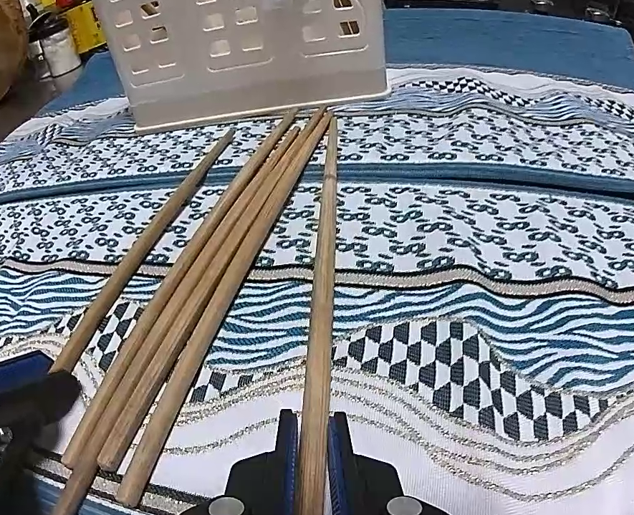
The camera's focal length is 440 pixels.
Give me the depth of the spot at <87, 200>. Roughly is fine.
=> 10 in
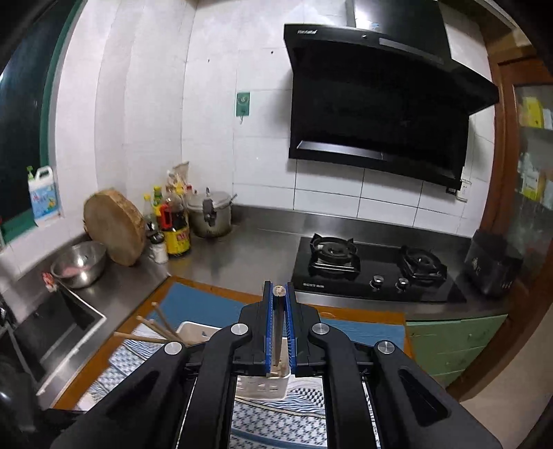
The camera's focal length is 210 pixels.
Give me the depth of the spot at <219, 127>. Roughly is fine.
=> 39 in
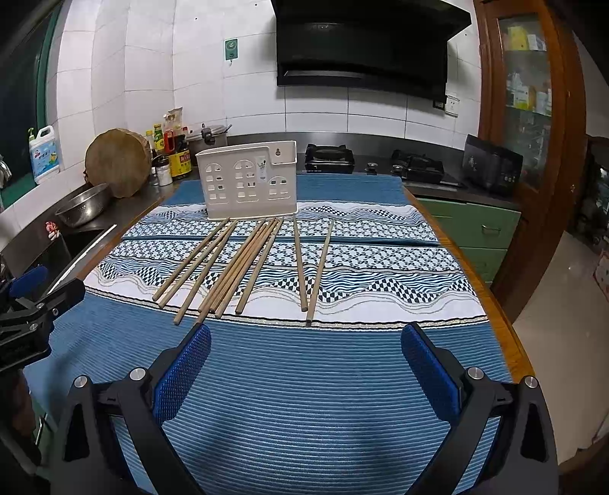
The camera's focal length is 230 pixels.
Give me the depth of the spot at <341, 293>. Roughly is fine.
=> 11 in
